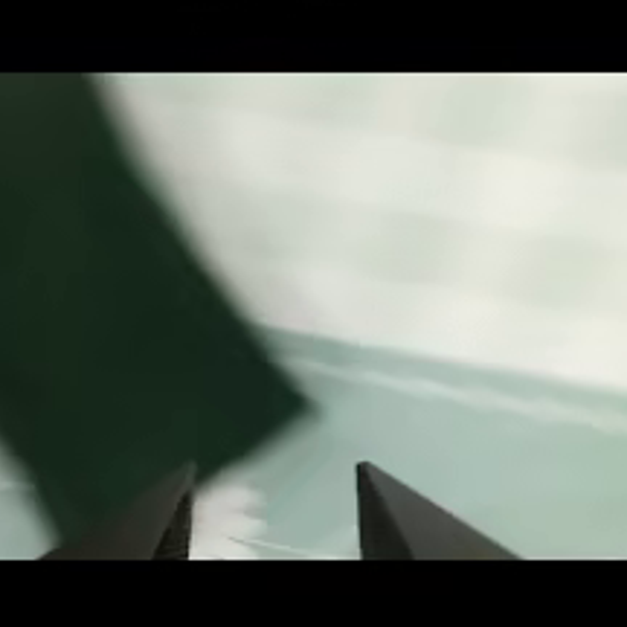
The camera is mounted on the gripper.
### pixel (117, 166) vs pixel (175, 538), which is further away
Pixel (117, 166).

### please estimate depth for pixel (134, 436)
About 41.9 cm.

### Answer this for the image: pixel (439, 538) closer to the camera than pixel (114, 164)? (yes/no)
Yes.

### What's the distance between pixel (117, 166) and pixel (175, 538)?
About 29.4 cm.

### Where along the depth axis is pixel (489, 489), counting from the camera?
About 38.9 cm.

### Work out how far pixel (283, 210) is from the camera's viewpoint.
About 39.0 cm.

